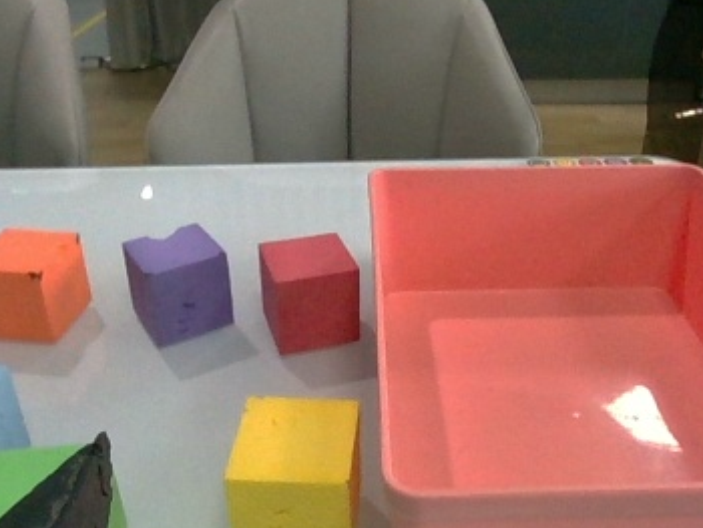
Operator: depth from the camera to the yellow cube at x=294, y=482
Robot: 372 mm
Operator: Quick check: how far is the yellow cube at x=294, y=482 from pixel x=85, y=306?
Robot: 317 mm
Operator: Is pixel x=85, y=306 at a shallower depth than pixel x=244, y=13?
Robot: yes
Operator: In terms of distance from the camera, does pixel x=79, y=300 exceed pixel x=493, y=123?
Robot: no
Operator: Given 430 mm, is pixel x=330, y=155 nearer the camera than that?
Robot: no
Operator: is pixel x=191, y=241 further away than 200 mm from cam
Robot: yes
